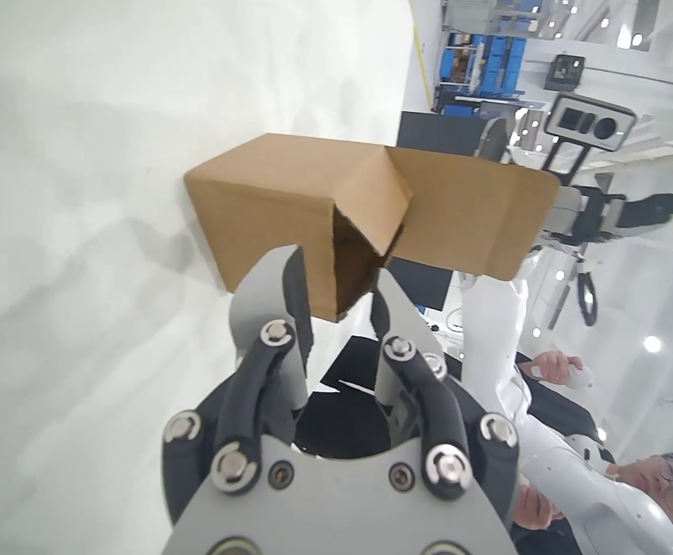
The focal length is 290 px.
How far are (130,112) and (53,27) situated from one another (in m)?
0.04

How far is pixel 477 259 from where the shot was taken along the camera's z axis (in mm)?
187

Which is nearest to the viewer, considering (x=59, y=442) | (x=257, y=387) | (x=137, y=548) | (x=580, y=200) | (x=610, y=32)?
(x=257, y=387)

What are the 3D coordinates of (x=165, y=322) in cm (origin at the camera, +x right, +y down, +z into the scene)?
(-9.0, 2.4, 14.8)

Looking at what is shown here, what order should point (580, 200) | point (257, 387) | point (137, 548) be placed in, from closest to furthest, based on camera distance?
point (257, 387) < point (137, 548) < point (580, 200)

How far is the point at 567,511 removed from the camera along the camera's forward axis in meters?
0.40

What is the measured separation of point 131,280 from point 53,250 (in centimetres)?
3.3

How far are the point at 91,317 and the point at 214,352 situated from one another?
3.58 inches

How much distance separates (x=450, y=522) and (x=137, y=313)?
0.474 feet

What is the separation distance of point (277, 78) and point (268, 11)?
3.7 centimetres

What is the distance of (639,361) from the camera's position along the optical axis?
4.63 meters

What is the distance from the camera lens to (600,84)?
510.8 cm

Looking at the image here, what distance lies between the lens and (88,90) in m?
0.10

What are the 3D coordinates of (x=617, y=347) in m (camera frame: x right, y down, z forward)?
(5.442, 1.354, 5.090)

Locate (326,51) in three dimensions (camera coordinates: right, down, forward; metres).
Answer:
(-0.009, -0.201, 0.245)

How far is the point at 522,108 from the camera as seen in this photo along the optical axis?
583.4cm

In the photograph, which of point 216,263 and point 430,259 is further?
point 430,259

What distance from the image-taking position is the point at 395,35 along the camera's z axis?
0.40 meters

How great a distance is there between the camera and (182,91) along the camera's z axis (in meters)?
0.13

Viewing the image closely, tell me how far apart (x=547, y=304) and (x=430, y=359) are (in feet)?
25.52

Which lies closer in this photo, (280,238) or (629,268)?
(280,238)

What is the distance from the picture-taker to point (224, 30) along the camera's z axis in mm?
143

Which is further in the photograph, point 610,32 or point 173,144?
point 610,32
